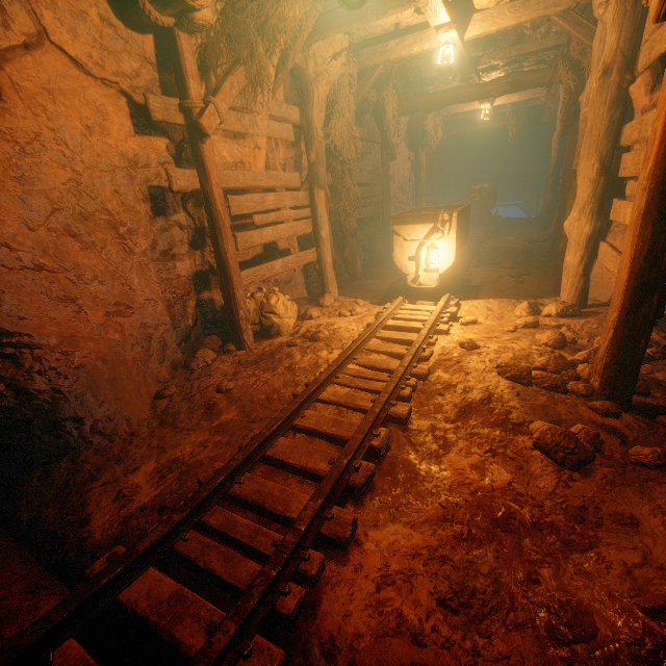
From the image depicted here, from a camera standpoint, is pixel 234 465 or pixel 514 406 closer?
pixel 234 465

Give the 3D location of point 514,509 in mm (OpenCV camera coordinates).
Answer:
(1149, 1116, 2107)

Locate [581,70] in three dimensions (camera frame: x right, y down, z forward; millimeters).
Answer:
(4385, -4642, 5883)

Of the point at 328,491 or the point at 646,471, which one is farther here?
the point at 646,471

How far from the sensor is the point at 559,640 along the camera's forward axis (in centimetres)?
142

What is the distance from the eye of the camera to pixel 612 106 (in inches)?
154

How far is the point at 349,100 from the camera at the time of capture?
21.2 feet

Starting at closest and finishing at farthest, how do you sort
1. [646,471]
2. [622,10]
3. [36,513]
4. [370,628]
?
1. [370,628]
2. [646,471]
3. [36,513]
4. [622,10]

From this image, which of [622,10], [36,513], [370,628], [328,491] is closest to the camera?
[370,628]

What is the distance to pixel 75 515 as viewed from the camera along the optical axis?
93.6 inches

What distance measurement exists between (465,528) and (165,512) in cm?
196

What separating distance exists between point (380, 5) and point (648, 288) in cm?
480

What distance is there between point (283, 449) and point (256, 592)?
1.11 m

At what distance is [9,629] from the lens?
5.43 feet

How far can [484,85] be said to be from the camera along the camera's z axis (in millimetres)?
7453

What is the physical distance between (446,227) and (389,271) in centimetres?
338

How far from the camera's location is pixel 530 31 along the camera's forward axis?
6.60 meters

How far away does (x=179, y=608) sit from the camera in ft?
5.17

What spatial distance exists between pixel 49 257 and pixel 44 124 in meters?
1.14

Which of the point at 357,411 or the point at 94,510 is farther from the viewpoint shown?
the point at 357,411

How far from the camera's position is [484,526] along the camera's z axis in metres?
1.96

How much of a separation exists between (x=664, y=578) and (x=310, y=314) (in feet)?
16.0

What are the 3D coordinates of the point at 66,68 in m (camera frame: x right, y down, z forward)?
(-2.37, -2.35, 2.96)
